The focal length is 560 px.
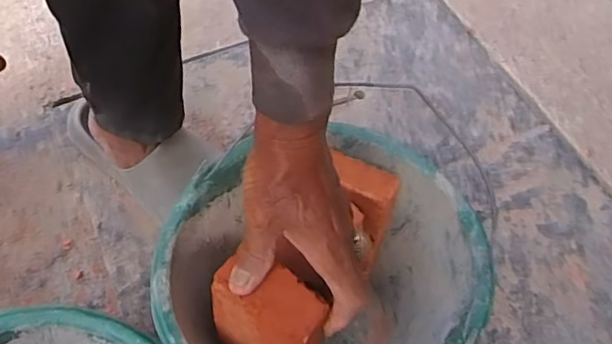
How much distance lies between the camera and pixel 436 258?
1.717 feet

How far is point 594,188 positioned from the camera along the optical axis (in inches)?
28.56

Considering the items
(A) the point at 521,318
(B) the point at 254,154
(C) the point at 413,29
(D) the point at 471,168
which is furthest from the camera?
(C) the point at 413,29

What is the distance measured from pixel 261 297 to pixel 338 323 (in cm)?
5.8

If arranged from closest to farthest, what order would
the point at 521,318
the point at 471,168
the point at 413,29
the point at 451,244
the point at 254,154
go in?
the point at 254,154, the point at 451,244, the point at 521,318, the point at 471,168, the point at 413,29

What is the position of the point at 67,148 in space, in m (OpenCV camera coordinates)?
(-0.310, -0.030, 0.697)

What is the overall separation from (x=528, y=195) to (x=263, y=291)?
441mm

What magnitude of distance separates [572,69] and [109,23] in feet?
2.196

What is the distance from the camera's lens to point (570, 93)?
0.805 meters

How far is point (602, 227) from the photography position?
698mm

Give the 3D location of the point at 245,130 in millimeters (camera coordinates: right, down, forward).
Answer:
(-82, -55, 744)

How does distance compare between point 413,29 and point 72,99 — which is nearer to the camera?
point 72,99

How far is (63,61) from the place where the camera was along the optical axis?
0.770 m

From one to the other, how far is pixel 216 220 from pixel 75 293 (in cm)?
21.0

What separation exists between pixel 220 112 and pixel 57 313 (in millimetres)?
397

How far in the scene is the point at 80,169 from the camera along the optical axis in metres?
0.683

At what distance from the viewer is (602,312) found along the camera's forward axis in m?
0.647

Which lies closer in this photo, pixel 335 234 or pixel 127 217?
pixel 335 234

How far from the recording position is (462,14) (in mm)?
873

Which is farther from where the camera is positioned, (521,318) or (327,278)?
(521,318)

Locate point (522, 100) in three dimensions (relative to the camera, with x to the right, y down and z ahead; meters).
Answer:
(0.281, -0.093, 0.787)

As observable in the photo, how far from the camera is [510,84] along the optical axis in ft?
2.638

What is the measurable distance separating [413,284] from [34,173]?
18.65 inches
